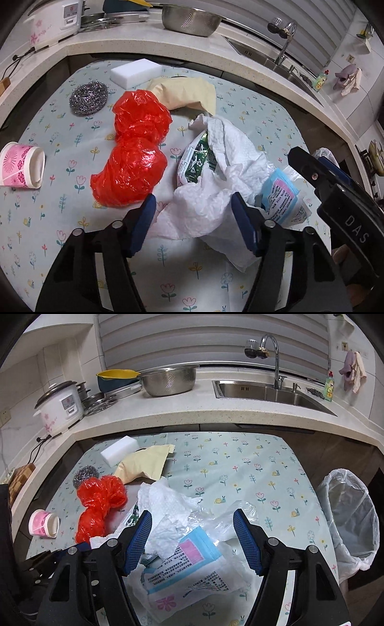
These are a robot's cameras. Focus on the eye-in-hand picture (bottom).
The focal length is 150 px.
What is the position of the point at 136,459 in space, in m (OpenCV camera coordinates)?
(-0.115, -0.032, 0.289)

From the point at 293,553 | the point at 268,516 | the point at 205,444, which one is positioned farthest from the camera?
the point at 205,444

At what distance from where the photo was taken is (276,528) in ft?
0.631

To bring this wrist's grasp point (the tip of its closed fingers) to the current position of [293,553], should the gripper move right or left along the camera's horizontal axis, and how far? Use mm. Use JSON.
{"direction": "right", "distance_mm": 60}

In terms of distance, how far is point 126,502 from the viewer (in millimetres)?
262

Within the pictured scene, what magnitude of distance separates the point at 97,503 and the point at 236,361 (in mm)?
1002

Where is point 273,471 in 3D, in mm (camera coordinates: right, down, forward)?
(167, -8, 279)

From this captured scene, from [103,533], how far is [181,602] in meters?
0.156

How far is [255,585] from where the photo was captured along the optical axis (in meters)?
0.138

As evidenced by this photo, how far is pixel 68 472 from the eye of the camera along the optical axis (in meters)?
0.438

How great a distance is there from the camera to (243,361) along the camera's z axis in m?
0.692

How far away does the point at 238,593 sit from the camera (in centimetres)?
13.6

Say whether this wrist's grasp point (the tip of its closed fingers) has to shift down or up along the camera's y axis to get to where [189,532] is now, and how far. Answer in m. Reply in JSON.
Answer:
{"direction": "down", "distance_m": 0.029}

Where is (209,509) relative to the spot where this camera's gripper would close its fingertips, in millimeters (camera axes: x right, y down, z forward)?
(25, 19, 106)

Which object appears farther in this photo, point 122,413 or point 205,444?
point 122,413

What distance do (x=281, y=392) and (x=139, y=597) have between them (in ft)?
3.275

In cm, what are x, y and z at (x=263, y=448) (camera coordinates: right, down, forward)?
(17.5, -6.7, 33.8)

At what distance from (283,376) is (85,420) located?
1.108m

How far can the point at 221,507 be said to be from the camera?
0.234m

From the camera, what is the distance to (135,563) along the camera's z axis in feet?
0.250

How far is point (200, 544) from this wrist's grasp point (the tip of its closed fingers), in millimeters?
38

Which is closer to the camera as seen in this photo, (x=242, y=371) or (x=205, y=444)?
(x=205, y=444)

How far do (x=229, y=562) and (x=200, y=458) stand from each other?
23.8cm

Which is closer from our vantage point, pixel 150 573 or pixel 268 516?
pixel 150 573

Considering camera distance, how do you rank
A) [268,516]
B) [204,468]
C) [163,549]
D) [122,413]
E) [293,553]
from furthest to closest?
[122,413] → [204,468] → [268,516] → [163,549] → [293,553]

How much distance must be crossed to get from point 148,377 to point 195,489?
0.491 meters

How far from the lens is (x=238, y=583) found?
110 mm
